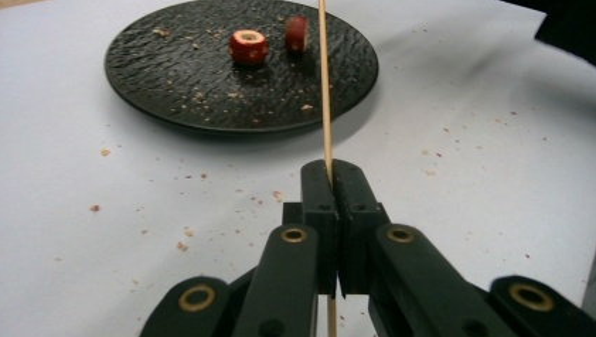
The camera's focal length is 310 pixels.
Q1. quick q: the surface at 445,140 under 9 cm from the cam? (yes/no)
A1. no

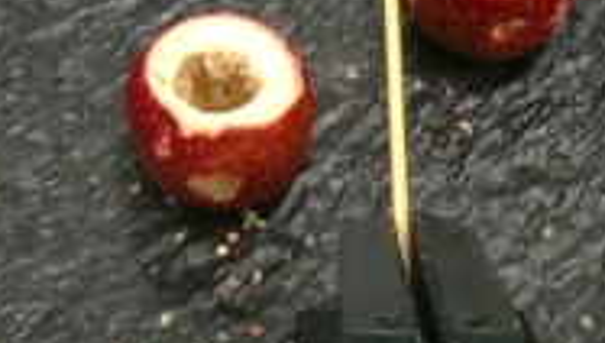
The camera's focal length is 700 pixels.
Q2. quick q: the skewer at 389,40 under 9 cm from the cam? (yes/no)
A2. no

